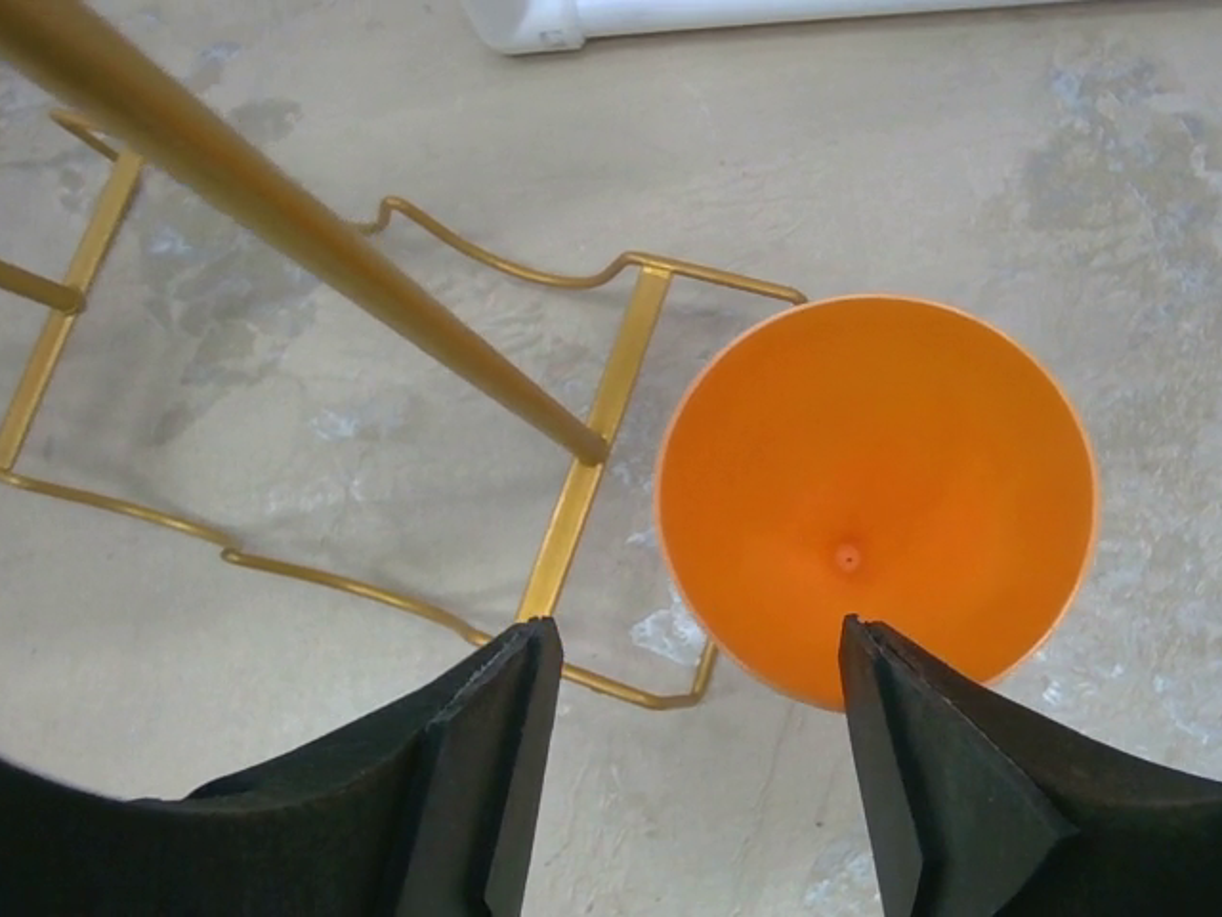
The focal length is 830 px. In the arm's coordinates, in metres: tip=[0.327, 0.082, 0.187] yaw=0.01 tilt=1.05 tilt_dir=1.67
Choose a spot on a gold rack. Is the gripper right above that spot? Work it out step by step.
Gold rack: pixel (58, 42)
Where the gripper would land: (772, 642)
Offset right in the picture ≈ -0.056 m
Offset up in the picture ≈ 0.056 m
Picture right, in the arm's axes = (cos(yaw), sin(yaw)) = (cos(0.01), sin(0.01)) = (1.000, 0.010)
Picture up, in the arm's axes = (-sin(yaw), cos(yaw)) = (-0.010, 1.000)
Move = offset right × picture right + offset up × picture up = -0.056 × (1.000, 0.010) + 0.056 × (-0.010, 1.000) = (-0.057, 0.055) m
Target = tip + move = (0.327, 0.082) + (-0.057, 0.055) = (0.270, 0.137) m
Distance to move = √((-0.057)² + 0.055²) = 0.079 m
Lined up (within 0.02 m)? 0.079 ≥ 0.02, so no
